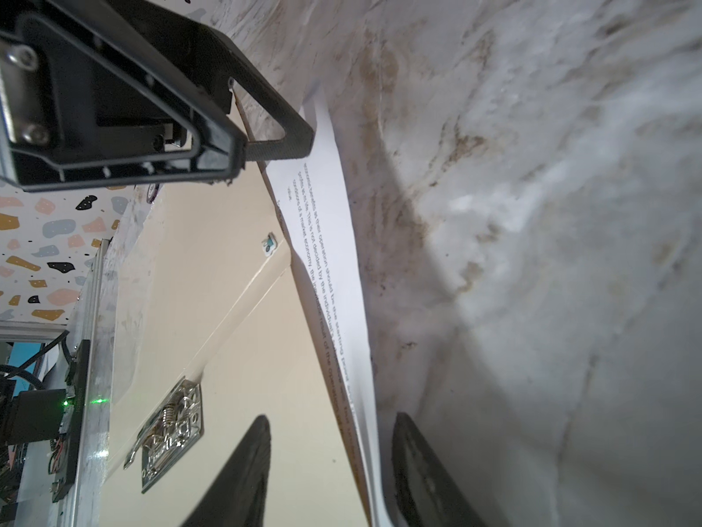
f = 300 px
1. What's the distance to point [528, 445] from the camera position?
0.08 m
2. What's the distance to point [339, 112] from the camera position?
0.16 m
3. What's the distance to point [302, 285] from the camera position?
0.15 m
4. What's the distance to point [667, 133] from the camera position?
0.08 m
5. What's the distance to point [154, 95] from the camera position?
0.09 m
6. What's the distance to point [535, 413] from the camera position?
0.08 m
